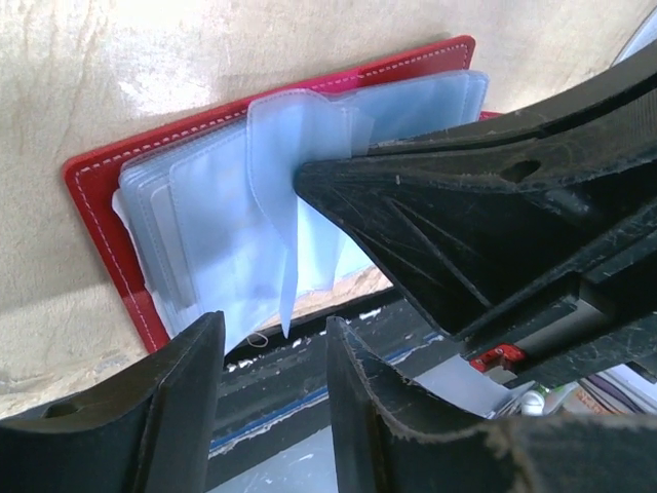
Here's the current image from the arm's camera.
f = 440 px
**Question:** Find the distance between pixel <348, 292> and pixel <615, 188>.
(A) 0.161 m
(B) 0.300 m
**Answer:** A

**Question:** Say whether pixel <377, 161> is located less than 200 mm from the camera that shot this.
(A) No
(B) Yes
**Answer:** B

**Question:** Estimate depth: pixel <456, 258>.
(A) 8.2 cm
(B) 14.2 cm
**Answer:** B

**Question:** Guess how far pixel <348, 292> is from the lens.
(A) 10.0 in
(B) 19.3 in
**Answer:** A

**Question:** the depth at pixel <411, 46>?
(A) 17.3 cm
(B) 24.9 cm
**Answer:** A

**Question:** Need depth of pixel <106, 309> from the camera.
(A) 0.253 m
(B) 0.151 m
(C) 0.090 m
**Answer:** B

